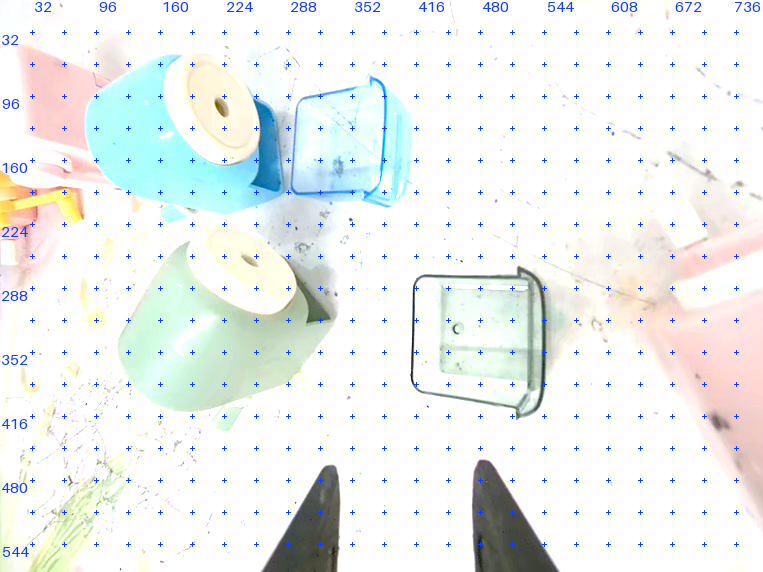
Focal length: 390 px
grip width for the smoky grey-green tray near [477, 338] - 0.066 meters
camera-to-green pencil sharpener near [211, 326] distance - 0.158 meters
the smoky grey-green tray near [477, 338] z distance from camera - 0.193 meters
